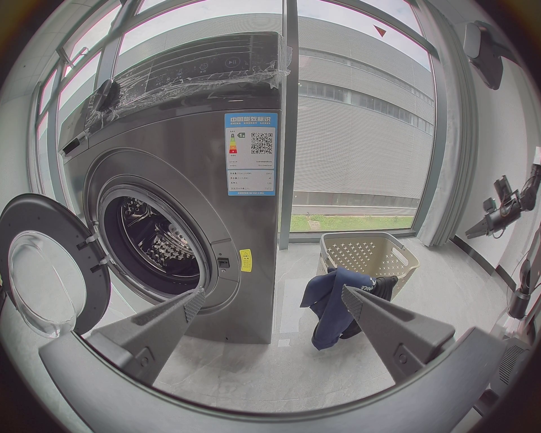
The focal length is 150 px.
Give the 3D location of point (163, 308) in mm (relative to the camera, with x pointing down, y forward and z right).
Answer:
(50, 60, -58)

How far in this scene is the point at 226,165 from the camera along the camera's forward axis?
186 mm

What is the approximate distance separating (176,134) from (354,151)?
110.5cm

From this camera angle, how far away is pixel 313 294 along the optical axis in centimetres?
42.1

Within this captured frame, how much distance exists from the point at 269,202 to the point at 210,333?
1.798 feet

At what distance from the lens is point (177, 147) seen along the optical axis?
0.172 metres

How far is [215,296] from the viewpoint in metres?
0.319

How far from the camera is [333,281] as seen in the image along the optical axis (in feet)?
1.261

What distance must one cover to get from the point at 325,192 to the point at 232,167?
97.7cm

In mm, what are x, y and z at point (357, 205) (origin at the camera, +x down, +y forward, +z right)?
(-90, 1101, 715)

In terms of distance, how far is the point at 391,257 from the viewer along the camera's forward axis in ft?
1.798

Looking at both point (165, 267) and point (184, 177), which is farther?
point (165, 267)

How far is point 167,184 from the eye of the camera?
7.96 inches

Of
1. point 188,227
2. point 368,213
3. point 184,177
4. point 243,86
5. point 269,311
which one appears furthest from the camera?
point 368,213

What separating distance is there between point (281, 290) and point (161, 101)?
836 millimetres

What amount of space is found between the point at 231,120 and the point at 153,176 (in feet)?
0.508

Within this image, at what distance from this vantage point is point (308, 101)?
30.07 inches

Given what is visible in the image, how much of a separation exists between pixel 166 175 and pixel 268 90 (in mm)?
189

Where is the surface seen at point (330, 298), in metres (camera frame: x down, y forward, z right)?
(0.242, 0.381, 0.177)

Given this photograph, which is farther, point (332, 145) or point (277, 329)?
point (332, 145)

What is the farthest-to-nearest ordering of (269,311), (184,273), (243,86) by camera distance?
(184,273) > (269,311) > (243,86)

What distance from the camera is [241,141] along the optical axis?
6.81 inches
